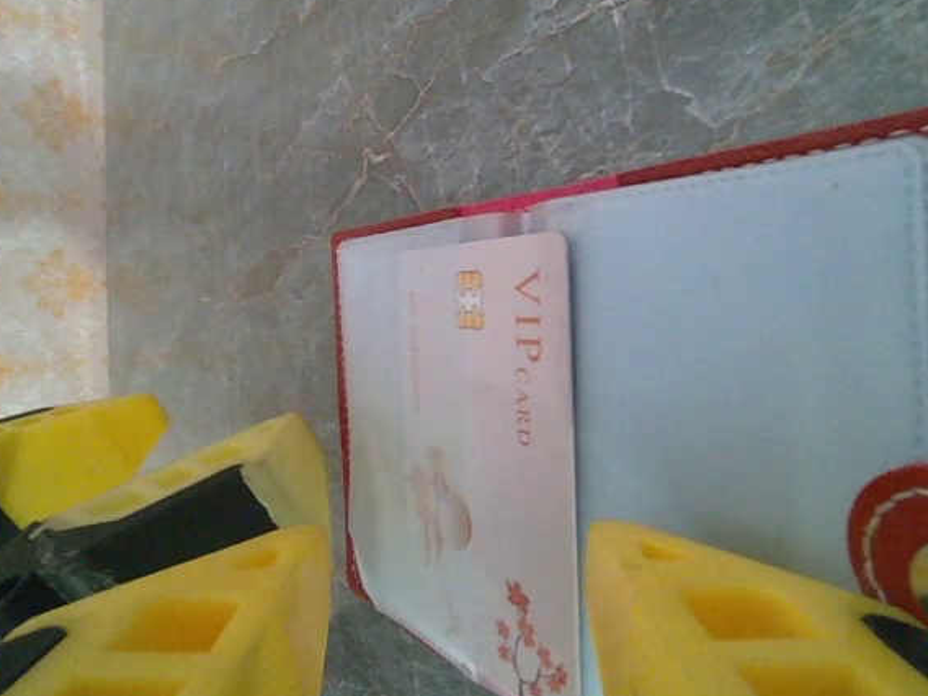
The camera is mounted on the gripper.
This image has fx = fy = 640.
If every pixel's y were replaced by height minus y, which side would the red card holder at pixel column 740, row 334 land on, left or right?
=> right
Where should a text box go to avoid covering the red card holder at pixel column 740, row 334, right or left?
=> left
